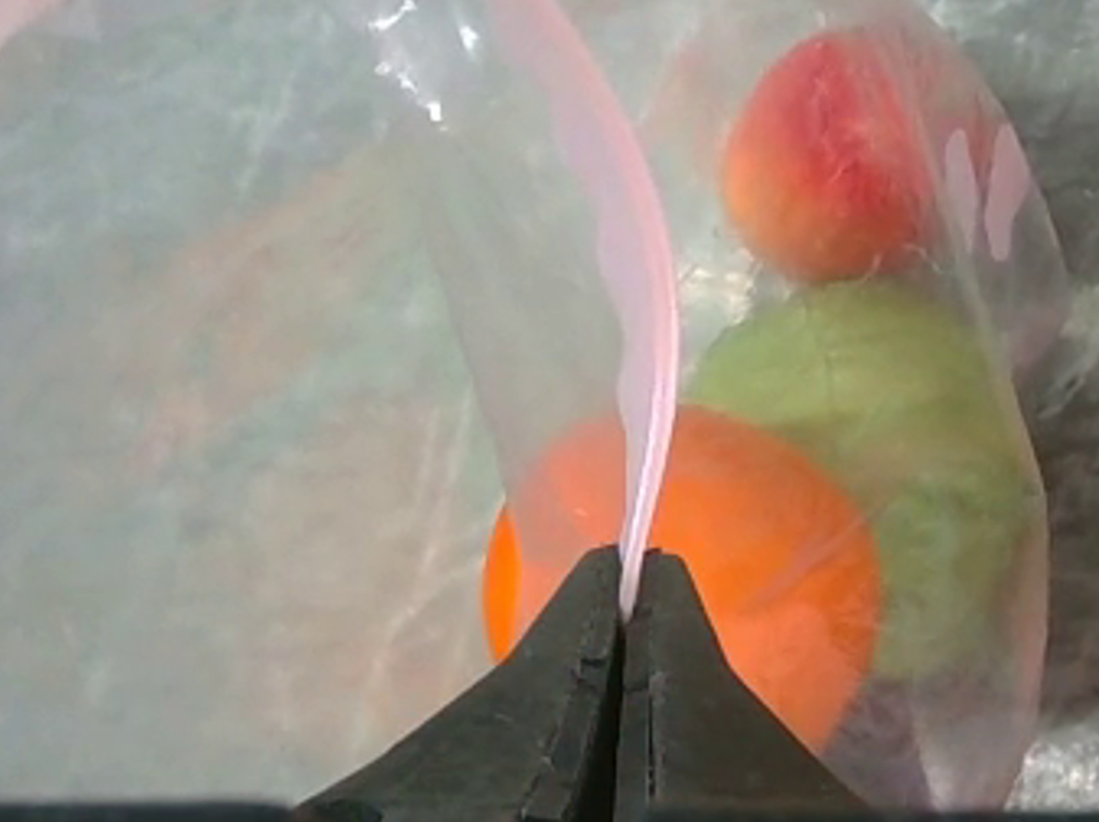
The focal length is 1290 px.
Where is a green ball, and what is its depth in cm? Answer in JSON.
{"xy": [859, 373], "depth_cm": 24.2}
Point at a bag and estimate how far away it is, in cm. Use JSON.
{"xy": [360, 145], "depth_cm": 46.1}
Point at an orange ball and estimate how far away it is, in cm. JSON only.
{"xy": [771, 536], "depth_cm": 22.7}
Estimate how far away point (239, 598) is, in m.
0.482
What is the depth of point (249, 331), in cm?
48.0
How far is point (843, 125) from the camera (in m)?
0.266
